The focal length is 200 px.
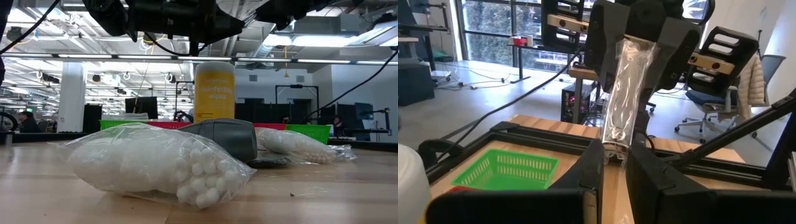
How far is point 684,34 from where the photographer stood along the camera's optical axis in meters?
0.155

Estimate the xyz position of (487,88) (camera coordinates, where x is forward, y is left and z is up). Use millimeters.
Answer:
(3660, 2021, 465)

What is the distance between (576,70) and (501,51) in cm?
347.2

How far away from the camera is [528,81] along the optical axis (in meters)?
4.341

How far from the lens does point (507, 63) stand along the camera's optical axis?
451.1 centimetres

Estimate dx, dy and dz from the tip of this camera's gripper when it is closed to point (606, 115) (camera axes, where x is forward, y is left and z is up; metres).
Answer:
(0.003, 0.006, 0.018)

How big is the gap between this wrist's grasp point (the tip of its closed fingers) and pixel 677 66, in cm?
10.3

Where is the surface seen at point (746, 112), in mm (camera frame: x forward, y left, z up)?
(2139, -1588, 12)

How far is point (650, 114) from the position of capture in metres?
3.099

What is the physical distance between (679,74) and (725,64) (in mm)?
43

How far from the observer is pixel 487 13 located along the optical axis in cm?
420.3

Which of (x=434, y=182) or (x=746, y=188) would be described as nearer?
(x=434, y=182)

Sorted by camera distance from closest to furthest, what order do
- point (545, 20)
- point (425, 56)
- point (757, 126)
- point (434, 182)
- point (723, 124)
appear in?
point (545, 20) → point (434, 182) → point (757, 126) → point (723, 124) → point (425, 56)

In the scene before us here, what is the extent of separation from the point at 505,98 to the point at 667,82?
11.371 feet

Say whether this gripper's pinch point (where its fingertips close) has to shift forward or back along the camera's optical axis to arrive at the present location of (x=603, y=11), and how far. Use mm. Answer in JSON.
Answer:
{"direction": "forward", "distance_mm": 47}

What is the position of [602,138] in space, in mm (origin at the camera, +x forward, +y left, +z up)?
(105, -2, -12)

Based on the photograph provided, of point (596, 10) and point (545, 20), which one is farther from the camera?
point (545, 20)

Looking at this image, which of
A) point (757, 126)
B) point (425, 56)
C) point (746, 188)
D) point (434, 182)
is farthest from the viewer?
point (425, 56)

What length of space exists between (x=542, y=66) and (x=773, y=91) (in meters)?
4.248

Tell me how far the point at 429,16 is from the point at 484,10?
960mm

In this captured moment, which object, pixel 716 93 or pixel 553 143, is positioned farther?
pixel 553 143

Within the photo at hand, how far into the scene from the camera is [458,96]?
3.155 m

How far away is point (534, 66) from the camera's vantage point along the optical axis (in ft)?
14.586

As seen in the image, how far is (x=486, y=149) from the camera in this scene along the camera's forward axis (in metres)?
0.514

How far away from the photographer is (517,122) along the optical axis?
2.233ft

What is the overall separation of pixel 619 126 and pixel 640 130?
1.344ft

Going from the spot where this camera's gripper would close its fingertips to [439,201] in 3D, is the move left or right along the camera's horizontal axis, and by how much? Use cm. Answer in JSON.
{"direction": "left", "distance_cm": 3.7}
